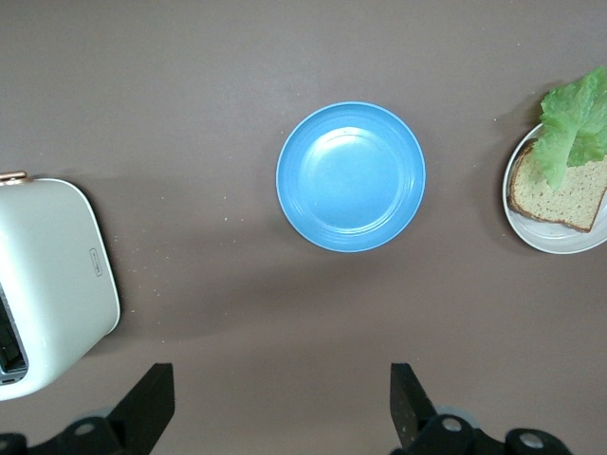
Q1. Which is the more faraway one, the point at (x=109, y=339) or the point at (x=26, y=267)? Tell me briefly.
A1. the point at (x=109, y=339)

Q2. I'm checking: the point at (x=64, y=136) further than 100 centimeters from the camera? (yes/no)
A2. No

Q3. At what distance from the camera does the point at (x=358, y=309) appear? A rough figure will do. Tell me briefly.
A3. It's about 55 centimeters away.

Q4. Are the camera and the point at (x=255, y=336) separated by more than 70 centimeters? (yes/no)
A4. No

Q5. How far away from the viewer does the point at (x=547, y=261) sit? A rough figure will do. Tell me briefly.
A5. It's roughly 54 centimeters from the lens.

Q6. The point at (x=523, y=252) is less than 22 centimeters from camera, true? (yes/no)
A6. No

